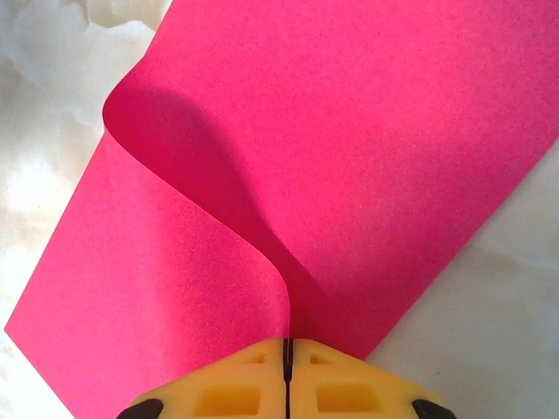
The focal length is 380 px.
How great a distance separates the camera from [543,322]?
7.4cm

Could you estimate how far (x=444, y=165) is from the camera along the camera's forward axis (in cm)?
7.9

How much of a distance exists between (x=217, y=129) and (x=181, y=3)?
3.6cm

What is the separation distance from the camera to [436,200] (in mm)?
80

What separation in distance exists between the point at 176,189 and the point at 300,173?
0.036 metres

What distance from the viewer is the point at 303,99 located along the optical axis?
0.090m

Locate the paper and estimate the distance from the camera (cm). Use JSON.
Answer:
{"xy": [365, 143], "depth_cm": 8.5}

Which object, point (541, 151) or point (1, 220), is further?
point (1, 220)

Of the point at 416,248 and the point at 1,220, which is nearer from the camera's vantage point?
the point at 416,248

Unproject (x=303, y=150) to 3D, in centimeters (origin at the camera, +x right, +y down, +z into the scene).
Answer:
(0.6, -1.4, 9.0)

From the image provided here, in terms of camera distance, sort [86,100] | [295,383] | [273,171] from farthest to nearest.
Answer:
[86,100] → [273,171] → [295,383]

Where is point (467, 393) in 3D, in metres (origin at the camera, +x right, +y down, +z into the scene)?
(0.040, 0.039, 0.080)

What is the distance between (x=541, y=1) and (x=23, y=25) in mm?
146

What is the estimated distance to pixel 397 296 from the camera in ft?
0.275

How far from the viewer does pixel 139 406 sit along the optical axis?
0.062m

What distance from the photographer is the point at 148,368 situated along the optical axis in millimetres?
113

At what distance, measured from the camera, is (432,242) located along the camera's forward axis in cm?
8.1

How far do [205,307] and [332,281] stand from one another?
1.43 inches
